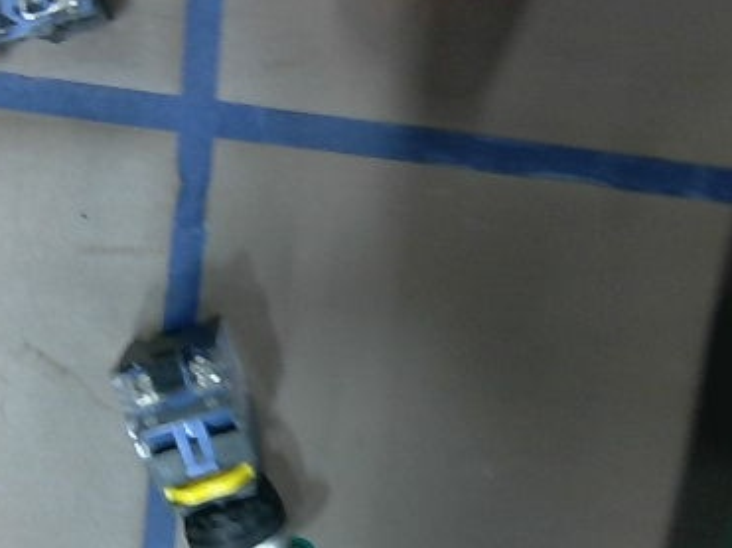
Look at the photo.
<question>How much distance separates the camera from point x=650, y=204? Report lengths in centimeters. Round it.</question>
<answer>Approximately 27 cm.</answer>
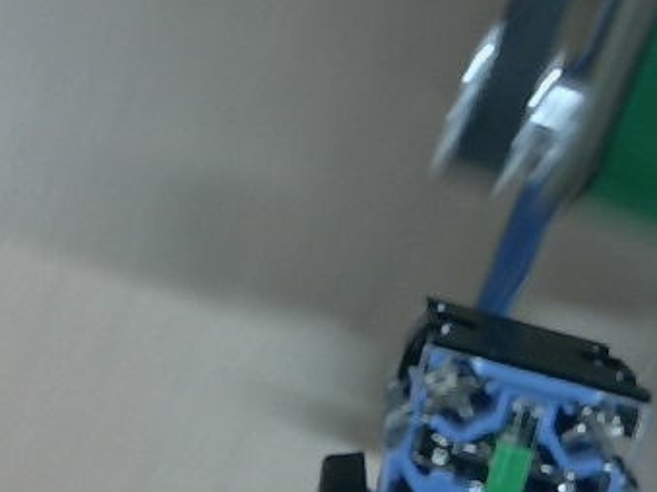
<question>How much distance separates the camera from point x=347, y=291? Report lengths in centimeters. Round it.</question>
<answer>Approximately 24 cm.</answer>
